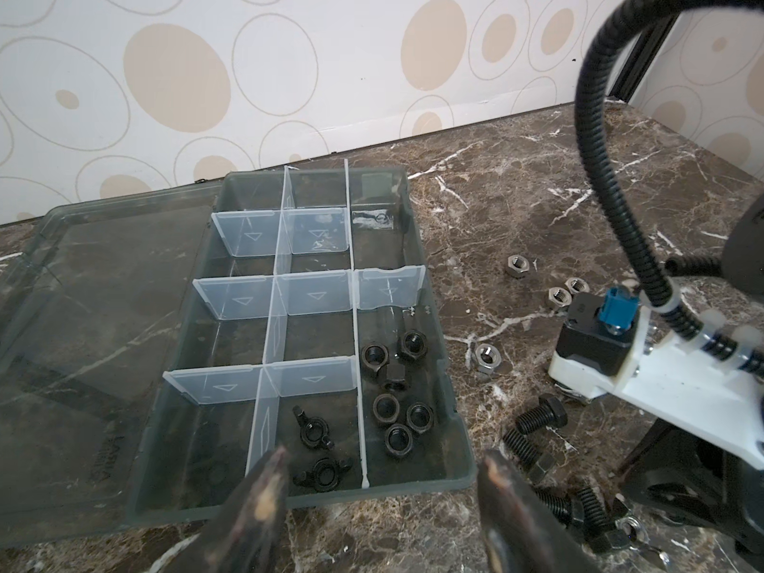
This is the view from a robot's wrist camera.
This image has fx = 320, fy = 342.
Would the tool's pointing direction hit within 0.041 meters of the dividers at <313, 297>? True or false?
false

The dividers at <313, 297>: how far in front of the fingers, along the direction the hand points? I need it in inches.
approximately 7.3 inches

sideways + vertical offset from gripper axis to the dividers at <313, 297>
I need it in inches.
2.3 inches to the left, then 2.0 inches down

